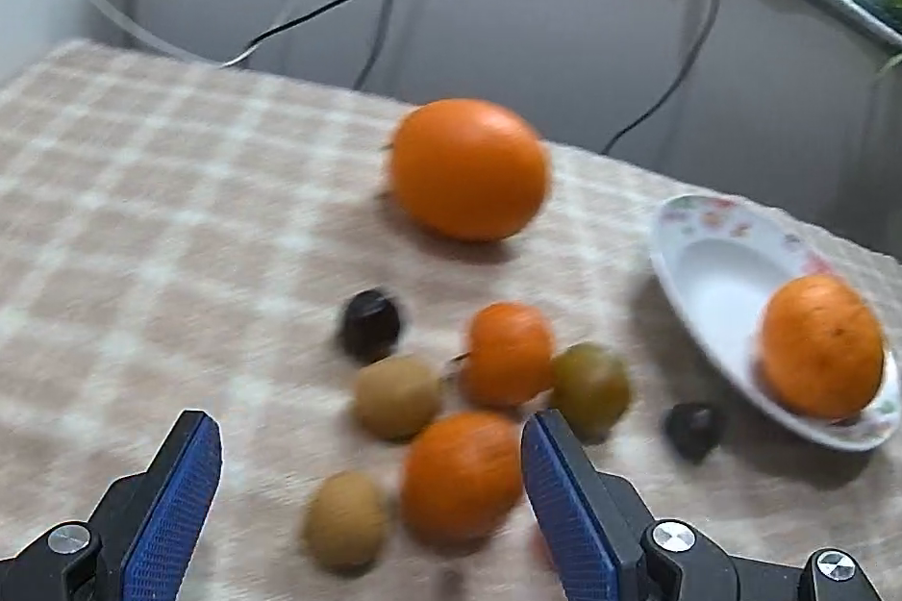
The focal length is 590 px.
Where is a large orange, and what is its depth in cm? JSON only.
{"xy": [465, 164], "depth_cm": 24.5}
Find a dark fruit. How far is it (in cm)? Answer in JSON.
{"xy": [369, 320], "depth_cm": 20.9}
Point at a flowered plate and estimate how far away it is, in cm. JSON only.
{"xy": [716, 256], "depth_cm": 29.9}
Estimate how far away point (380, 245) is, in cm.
26.5
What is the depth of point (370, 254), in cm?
25.8
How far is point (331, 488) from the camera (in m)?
0.15
